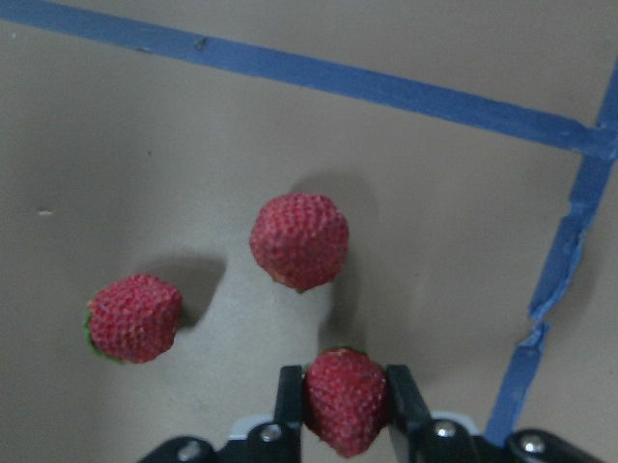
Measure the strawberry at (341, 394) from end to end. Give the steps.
Physical span ≈ 2.9 cm
Edges: (309, 367), (381, 428)
Apparent span = √((381 - 309)² + (428 - 367)²) = 94 px
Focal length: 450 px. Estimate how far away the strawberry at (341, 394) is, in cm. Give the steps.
Depth = focal length × physical span / apparent span = 450 × 2.9 / 94 = 13.9 cm
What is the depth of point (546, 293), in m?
0.15
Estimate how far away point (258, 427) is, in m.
0.12
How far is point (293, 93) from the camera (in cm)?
15.6
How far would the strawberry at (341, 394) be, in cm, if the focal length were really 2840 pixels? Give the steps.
Depth = focal length × physical span / apparent span = 2840 × 2.9 / 94 = 87.6 cm
